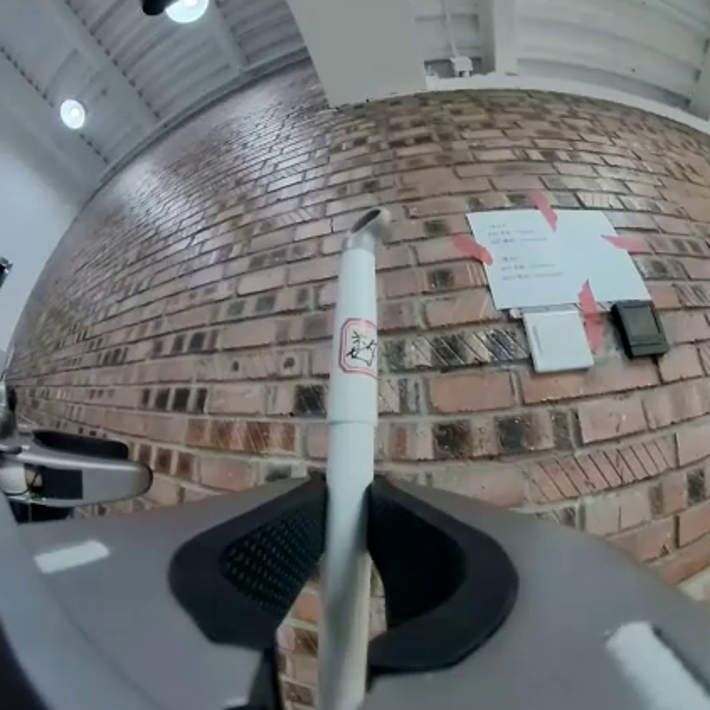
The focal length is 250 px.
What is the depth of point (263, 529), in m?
0.067
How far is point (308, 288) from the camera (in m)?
0.451
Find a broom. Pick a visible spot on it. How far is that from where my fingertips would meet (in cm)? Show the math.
Where the fingertips would meet: pixel (334, 473), depth ≈ 10.7 cm
Broom: pixel (349, 416), depth ≈ 10.9 cm
Forward = object depth − fingertip depth = 10.9 − 10.7 = 0.2 cm
Right of the fingertips ≈ 0.6 cm
Down from the fingertips ≈ -2.6 cm
Straight-line distance = √(forward² + right² + down²) = √(0.2² + 0.6² + (-2.6)²) = 2.7 cm
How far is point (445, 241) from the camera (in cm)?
41.0
